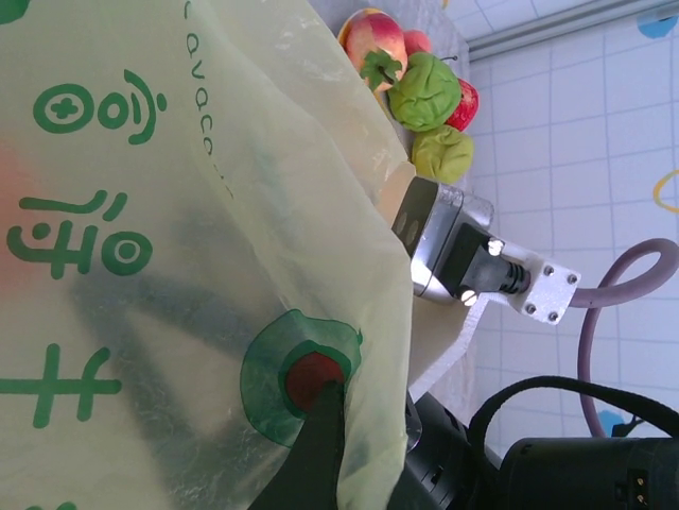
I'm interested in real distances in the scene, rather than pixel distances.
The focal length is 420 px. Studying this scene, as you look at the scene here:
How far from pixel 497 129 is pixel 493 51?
13.4cm

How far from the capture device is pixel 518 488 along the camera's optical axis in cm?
15.0

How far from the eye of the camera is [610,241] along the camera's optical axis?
2.127 ft

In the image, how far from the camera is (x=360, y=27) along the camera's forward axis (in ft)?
1.139

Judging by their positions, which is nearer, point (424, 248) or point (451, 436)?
point (424, 248)

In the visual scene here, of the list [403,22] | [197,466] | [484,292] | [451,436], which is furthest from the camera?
[403,22]

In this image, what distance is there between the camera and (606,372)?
0.651m

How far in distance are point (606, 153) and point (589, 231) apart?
124 millimetres

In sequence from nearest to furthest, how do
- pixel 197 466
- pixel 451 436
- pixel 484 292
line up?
pixel 197 466
pixel 484 292
pixel 451 436

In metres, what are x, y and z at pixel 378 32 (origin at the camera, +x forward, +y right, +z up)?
(0.341, 0.033, 0.185)

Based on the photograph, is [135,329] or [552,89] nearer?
[135,329]

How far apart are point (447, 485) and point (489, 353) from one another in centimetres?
62.7

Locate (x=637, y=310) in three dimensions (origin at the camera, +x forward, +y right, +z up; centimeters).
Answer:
(63.0, 45.8, -8.2)

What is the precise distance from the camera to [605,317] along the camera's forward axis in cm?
65.1

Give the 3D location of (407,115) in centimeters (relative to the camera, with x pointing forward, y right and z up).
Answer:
(41.4, 7.0, 14.1)

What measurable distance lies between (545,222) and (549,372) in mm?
251

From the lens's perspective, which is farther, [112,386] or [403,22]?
[403,22]

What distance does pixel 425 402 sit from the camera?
173mm

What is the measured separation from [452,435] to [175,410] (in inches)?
4.58

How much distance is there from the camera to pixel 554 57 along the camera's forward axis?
0.690 meters

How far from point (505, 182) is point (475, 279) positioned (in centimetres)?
65.6

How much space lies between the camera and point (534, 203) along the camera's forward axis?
0.705 m

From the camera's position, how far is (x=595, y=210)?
25.93 inches
